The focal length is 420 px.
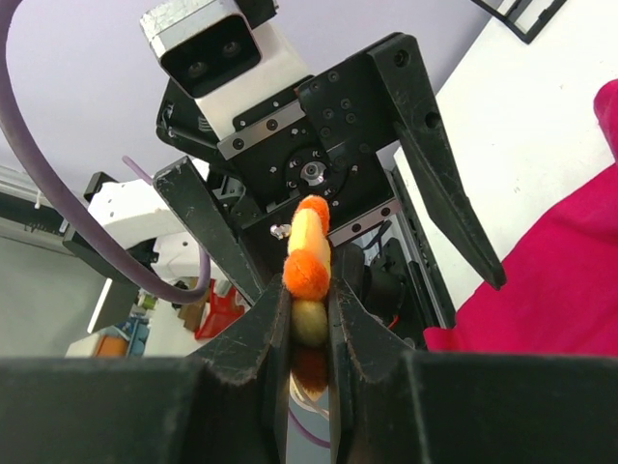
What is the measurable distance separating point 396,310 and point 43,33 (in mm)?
631

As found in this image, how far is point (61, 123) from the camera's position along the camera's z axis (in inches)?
27.19

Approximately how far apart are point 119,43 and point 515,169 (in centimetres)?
56.8

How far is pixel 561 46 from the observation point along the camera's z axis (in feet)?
1.524

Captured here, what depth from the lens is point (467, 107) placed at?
0.592m

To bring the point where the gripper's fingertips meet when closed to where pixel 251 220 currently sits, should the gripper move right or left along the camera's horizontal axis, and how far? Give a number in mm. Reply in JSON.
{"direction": "left", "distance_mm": 33}

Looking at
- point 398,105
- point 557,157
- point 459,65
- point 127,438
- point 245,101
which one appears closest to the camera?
point 127,438

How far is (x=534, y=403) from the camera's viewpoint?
31mm

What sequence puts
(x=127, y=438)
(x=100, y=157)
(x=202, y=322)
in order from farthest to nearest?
1. (x=202, y=322)
2. (x=100, y=157)
3. (x=127, y=438)

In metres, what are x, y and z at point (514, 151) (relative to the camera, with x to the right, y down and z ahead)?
(0.240, -0.094, 0.481)

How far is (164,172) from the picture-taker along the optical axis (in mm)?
200

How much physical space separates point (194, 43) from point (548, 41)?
0.472 m

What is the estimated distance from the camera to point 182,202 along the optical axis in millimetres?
203

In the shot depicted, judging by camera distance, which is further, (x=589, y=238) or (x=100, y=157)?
(x=100, y=157)

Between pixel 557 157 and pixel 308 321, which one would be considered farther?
pixel 557 157

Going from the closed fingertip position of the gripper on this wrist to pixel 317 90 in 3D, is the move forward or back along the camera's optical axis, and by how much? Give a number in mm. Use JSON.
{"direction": "forward", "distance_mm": 58}

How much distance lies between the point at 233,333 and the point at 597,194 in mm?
387

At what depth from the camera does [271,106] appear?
219 mm

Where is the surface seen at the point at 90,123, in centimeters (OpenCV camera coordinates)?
(-35.9, -17.9, 69.2)

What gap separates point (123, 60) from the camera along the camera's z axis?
62.7 centimetres

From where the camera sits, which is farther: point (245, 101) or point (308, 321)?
point (245, 101)

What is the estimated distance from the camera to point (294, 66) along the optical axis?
0.705 feet

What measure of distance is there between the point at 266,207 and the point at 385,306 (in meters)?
0.358

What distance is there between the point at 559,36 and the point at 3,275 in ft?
11.002

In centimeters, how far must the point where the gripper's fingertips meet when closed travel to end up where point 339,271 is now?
36.0

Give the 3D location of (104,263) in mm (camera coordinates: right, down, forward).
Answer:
(-243, 37, 502)

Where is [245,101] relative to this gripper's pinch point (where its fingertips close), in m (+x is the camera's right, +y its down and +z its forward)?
(-0.033, -0.085, 0.068)
